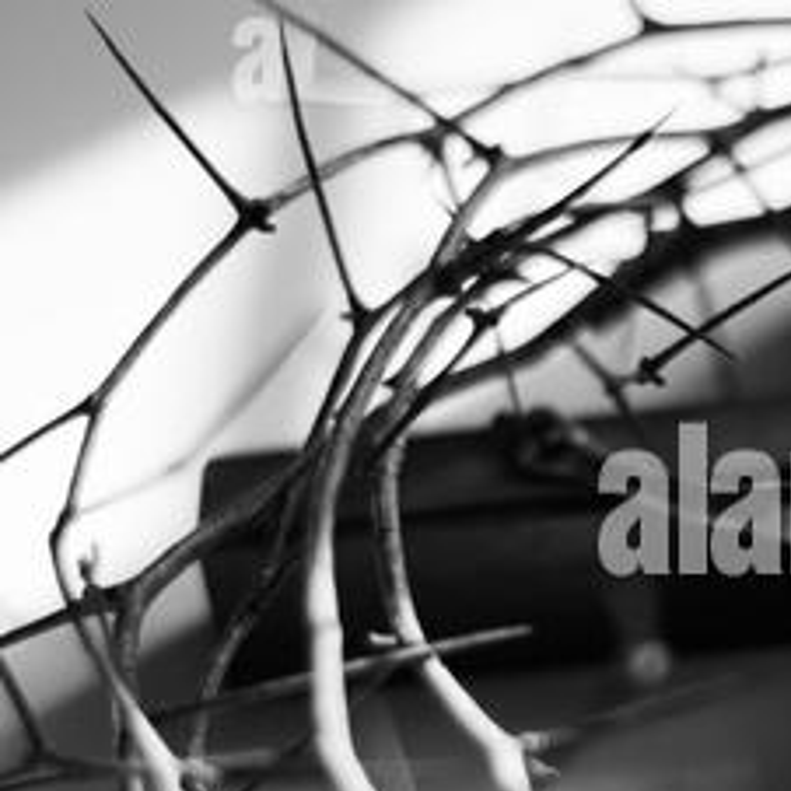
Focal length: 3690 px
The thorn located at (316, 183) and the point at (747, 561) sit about 84 millimeters from each other.
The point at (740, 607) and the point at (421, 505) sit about 39 millimeters from each other.
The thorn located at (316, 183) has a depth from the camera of 352 millimeters.
